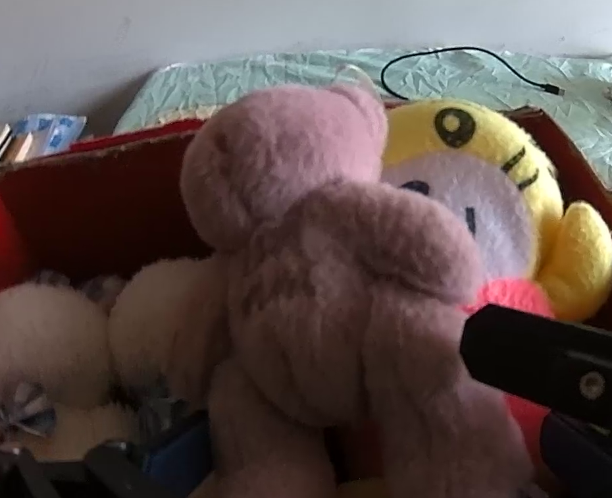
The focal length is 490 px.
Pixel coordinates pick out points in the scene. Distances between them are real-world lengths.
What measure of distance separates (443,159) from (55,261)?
214 mm

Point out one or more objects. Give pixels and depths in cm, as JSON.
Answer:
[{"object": "white fluffy plush", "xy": [35, 340], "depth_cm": 16.0}, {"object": "pink bear", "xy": [318, 267], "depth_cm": 12.7}, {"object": "yellow tiger plush", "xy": [503, 168], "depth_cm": 16.1}]

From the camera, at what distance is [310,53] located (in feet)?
1.938

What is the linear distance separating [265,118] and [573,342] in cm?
9.7

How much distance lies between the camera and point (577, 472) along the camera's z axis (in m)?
0.092

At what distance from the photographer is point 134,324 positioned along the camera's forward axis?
6.57 inches

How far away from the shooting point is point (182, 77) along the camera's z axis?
1.865 ft

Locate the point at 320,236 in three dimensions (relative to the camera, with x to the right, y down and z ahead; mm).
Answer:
(4, -3, 129)

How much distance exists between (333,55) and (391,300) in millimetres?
531

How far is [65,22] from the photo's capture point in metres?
0.542

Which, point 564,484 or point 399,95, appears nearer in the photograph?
point 564,484

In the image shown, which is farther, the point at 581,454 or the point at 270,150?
the point at 270,150

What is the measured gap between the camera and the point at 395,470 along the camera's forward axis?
109 millimetres

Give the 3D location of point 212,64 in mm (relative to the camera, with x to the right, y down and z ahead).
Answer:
(-124, -234, 588)

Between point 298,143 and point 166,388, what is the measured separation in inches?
3.63

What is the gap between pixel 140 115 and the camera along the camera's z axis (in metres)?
0.505

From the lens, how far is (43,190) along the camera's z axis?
224mm

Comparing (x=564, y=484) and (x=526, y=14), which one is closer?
(x=564, y=484)
